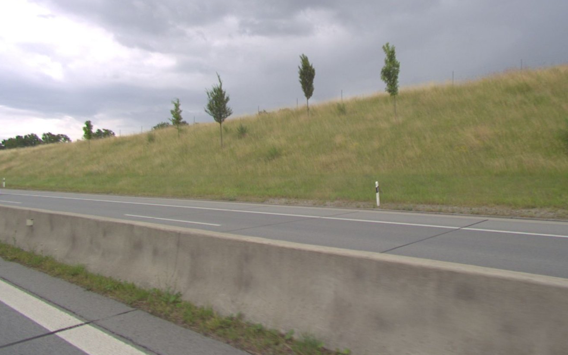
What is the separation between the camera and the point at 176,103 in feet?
158

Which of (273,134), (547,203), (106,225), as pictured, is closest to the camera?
(106,225)

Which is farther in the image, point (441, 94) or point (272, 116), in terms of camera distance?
point (272, 116)

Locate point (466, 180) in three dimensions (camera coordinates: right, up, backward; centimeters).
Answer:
(829, -12, -1939)

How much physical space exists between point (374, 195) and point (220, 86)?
23.4m

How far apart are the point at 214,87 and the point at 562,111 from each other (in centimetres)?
2720

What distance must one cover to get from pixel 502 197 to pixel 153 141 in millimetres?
42437

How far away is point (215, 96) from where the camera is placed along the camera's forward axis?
130 feet

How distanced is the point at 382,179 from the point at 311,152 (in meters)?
9.08

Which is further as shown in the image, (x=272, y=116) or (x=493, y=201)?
(x=272, y=116)

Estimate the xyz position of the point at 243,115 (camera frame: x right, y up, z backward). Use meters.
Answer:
(-4.42, 6.60, -47.20)

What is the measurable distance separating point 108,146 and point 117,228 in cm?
4892

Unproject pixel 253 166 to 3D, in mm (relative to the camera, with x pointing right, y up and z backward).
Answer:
(-2259, 835, -31637)

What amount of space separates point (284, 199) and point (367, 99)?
59.9 ft

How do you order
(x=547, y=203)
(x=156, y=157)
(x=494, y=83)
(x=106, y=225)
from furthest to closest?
1. (x=156, y=157)
2. (x=494, y=83)
3. (x=547, y=203)
4. (x=106, y=225)

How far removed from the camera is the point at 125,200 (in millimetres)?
29065

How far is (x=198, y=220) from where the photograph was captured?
1555 centimetres

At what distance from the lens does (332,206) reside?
20885 mm

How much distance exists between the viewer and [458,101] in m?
30.4

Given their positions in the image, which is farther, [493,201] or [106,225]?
[493,201]

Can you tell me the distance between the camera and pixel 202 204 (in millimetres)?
23836

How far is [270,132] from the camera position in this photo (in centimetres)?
3978

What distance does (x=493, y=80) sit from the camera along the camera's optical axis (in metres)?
31.5
